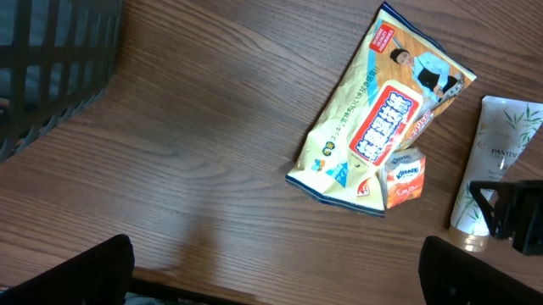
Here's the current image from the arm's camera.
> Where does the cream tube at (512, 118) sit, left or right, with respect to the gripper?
Right
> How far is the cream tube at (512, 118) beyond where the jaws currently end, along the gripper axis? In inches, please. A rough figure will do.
About 10 in
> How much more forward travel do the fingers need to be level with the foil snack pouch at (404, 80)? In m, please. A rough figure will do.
About 0.26 m
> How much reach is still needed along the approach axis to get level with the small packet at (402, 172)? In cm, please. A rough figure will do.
About 23 cm
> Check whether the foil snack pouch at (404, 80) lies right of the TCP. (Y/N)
Y
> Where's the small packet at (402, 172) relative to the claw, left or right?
Right
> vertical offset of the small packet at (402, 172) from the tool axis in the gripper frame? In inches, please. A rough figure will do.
Down by 4 in
